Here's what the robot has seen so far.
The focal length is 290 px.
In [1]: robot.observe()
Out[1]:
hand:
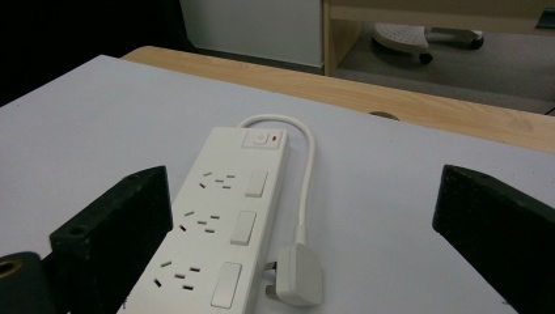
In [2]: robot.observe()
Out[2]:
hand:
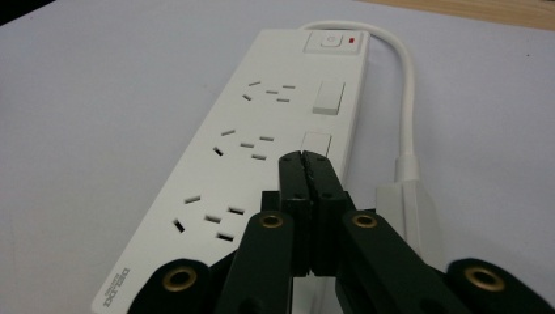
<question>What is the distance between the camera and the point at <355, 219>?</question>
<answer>7.1 cm.</answer>
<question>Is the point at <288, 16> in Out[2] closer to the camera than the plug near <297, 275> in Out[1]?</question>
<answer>No.</answer>
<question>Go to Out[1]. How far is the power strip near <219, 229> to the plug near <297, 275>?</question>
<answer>7.4 cm.</answer>
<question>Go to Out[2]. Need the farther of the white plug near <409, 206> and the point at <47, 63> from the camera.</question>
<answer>The point at <47, 63>.</answer>
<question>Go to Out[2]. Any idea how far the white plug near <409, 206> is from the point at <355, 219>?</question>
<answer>4.5 cm.</answer>
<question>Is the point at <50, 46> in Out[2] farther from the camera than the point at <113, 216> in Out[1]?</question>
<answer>Yes.</answer>
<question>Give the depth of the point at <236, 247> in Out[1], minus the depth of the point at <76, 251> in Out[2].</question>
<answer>5.6 cm.</answer>
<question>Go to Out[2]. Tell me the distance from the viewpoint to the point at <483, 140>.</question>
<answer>16.2 cm.</answer>
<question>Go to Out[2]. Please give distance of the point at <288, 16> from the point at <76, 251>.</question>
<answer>26.6 cm.</answer>
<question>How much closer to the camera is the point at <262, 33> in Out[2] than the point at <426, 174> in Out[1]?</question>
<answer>4.4 cm.</answer>
